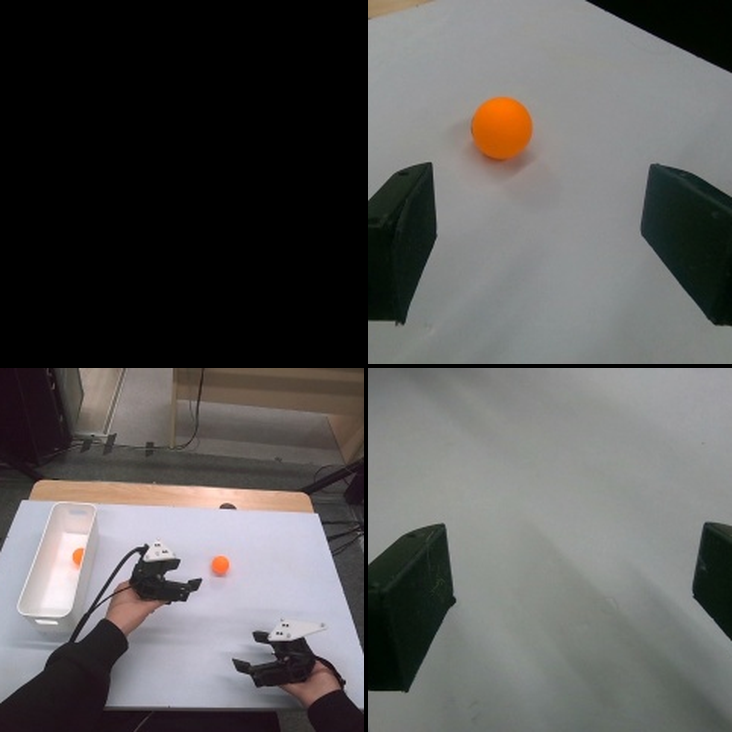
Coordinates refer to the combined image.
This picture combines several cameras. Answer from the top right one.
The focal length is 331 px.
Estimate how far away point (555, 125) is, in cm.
25.9
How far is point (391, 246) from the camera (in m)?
0.068
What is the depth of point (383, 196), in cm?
8.0
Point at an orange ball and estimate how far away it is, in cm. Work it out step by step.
Location: (502, 128)
Opposite edges: (502, 97), (502, 161)
Span in pixels = 161 − 97 = 64 px
True span ≈ 4.0 cm
Distance = focal length × true span ÷ span in pixels = 331 × 4.0 ÷ 64 = 20.7 cm
